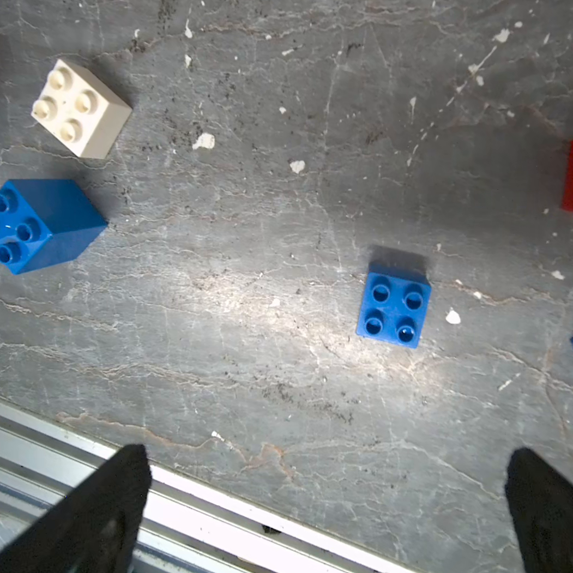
Query: Which direction, left or right, aligns the end effector with the white square brick at (80, 112)?
Result: From what I can see, left.
Query: For the next grasp on the blue lego brick at (41, 221), shift left or shift right?
Result: I'm going with left.
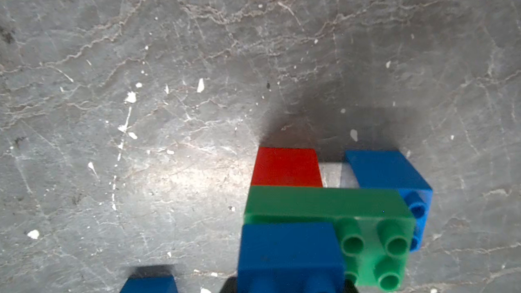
Query: Which direction, left or right, aligns the end effector with the green brick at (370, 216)?
Result: From what I can see, right.
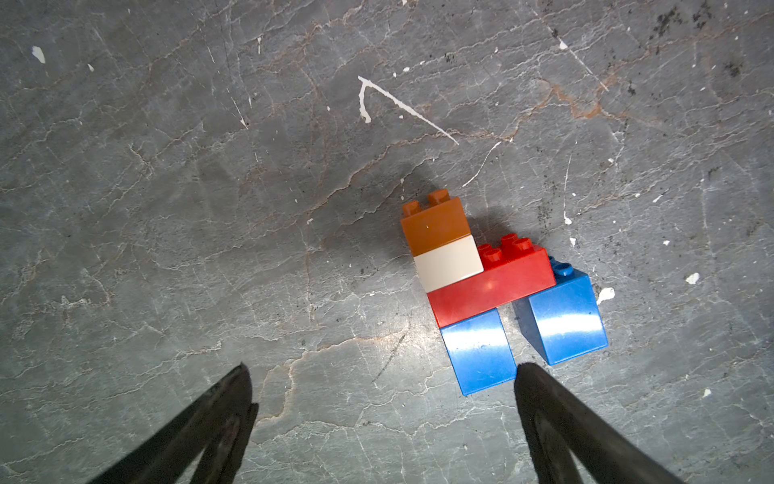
Query: Which direction, left or right, aligns the end effector with the orange brick?
Result: From what I can see, right.
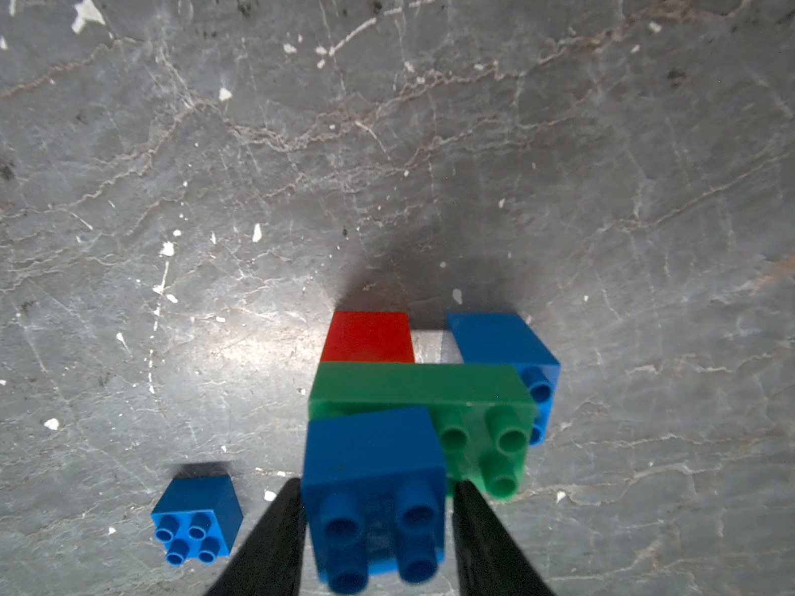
Query: Which direction, left or right, aligns the end effector with the blue brick at (198, 517)?
Result: From what I can see, left.
